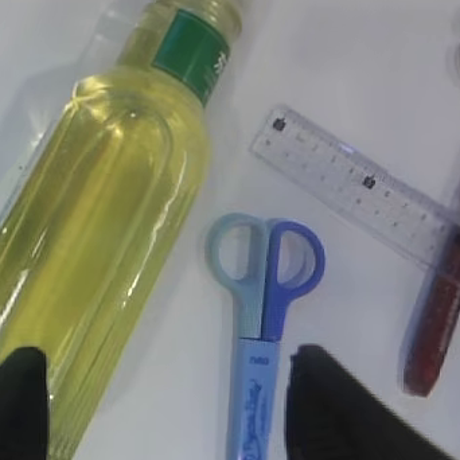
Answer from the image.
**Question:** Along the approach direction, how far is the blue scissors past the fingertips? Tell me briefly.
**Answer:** Estimated 0.158 m.

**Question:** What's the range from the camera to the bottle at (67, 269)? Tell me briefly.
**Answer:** That's 0.223 m.

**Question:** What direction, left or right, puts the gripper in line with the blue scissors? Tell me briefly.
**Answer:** Easy: right.

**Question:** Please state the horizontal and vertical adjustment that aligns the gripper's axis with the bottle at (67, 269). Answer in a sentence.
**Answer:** It's 0.033 m to the left and 0.023 m down in the gripper's frame.

